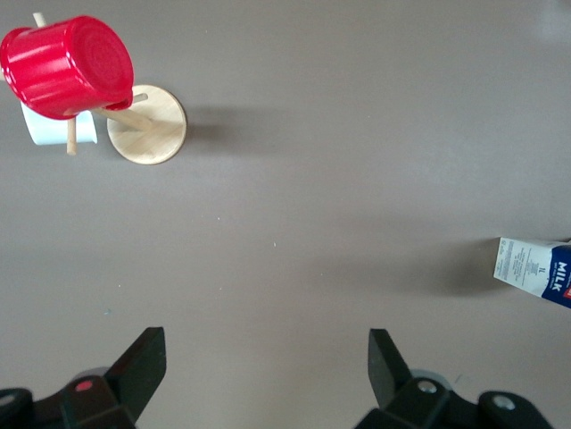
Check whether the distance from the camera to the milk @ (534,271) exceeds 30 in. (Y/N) N
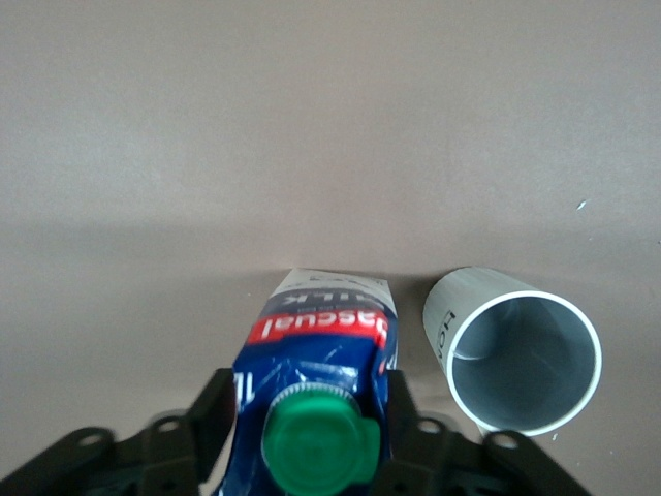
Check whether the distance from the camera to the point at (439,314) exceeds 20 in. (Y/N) N
